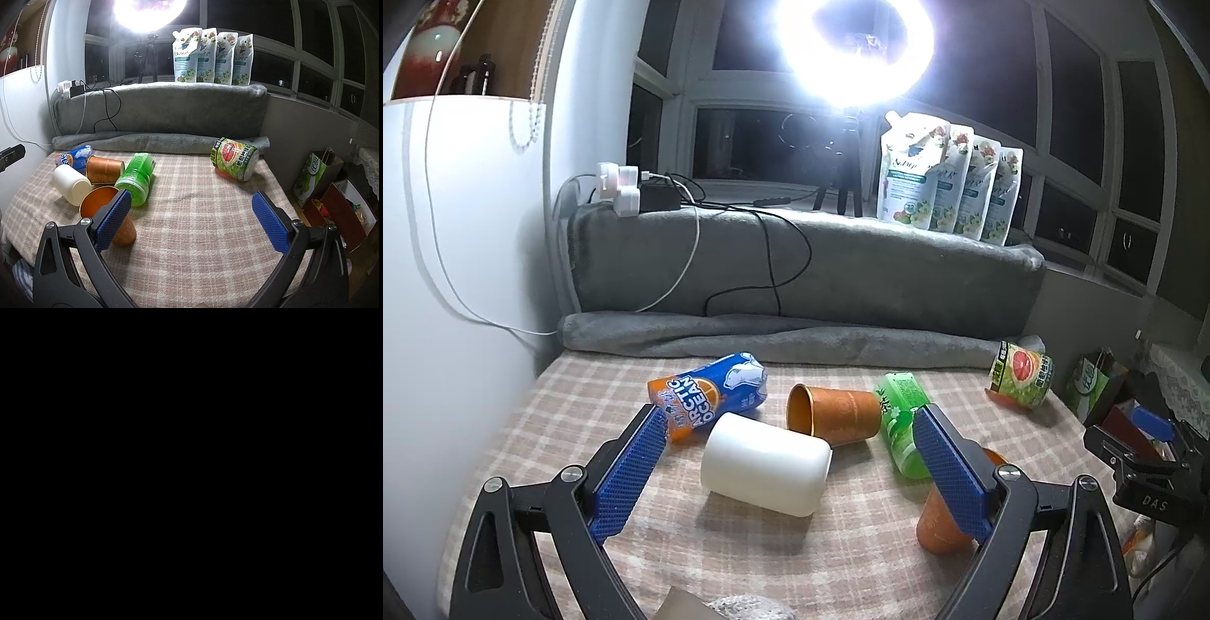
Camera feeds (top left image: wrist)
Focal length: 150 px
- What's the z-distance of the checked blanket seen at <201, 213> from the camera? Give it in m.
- In camera coordinates, the checked blanket seen at <201, 213> has a depth of 0.255 m.
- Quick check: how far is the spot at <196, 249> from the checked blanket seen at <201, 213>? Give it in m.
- From the spot at <196, 249> to the checked blanket seen at <201, 213> it is 0.076 m.
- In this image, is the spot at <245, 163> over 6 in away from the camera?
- yes
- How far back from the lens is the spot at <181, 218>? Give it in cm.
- The spot at <181, 218> is at a depth of 24.4 cm.
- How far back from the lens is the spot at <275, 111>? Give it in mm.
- From where the picture was taken, the spot at <275, 111> is about 413 mm away.
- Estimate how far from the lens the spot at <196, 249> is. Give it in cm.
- Seen from the camera, the spot at <196, 249> lies at a depth of 18.9 cm.
